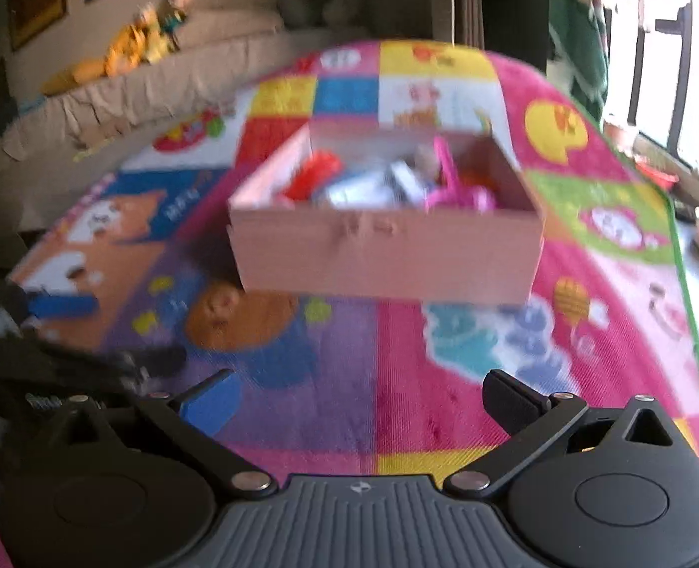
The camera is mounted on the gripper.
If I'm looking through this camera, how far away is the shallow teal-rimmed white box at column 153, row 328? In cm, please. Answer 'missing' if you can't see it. missing
Where in the image do you see the box, and how far from the camera (in cm)? Answer 'missing' if you can't see it. column 386, row 251, 21.8 cm
